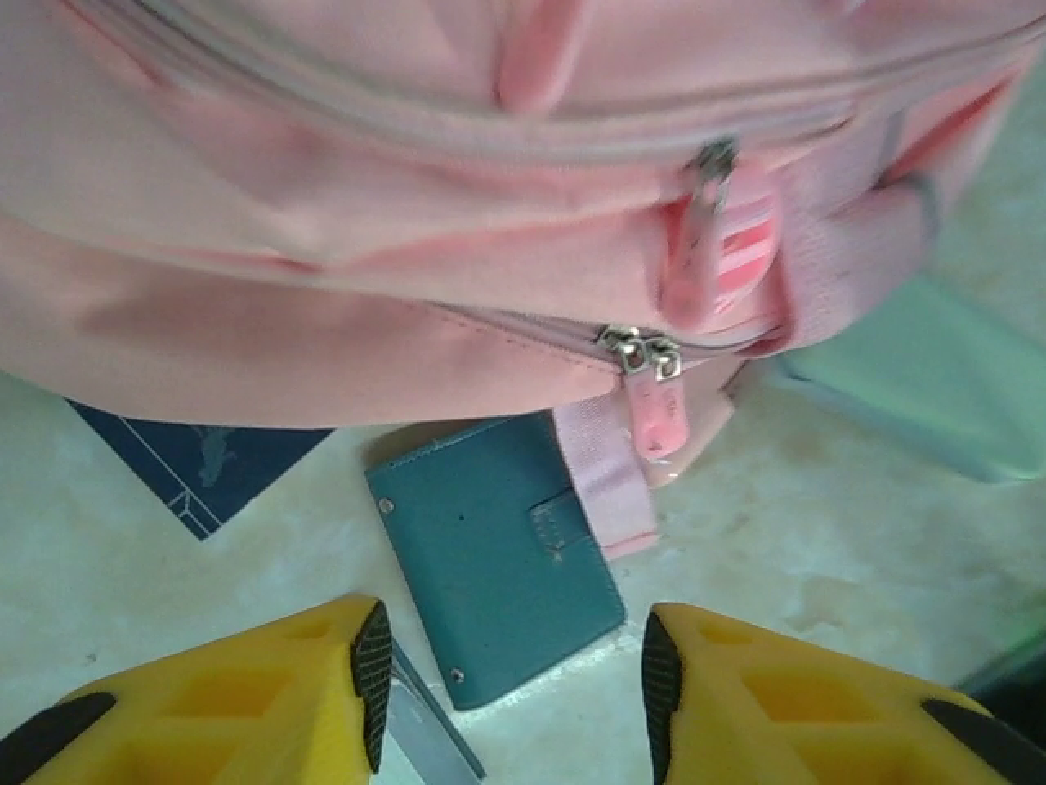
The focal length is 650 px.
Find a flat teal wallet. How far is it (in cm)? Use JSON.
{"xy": [491, 573], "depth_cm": 26.1}
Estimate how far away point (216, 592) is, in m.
0.25
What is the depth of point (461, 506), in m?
0.26
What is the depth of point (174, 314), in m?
0.15
